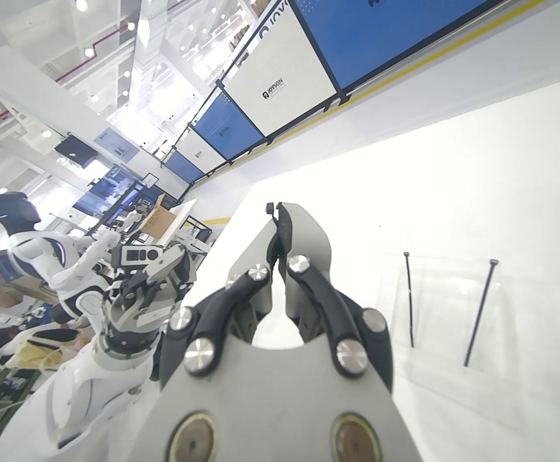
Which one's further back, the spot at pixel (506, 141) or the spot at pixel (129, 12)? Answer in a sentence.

Between the spot at pixel (506, 141) and the spot at pixel (129, 12), the greater distance from the camera belongs to the spot at pixel (129, 12).

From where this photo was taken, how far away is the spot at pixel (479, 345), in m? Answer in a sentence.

Along the camera's viewing axis, the spot at pixel (479, 345) is 0.18 m out.

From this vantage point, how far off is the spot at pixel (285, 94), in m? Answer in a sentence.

The spot at pixel (285, 94) sits 2.32 m from the camera.

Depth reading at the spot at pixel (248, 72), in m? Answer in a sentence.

Relative to the camera, the spot at pixel (248, 72) sits at a depth of 2.23 m.

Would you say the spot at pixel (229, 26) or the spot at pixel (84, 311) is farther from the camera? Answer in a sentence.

Of the spot at pixel (229, 26) and the spot at pixel (84, 311), the one with the larger depth is the spot at pixel (229, 26).

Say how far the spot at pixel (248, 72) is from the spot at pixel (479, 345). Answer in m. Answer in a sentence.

The distance from the spot at pixel (248, 72) to the spot at pixel (479, 345) is 2.80 m.

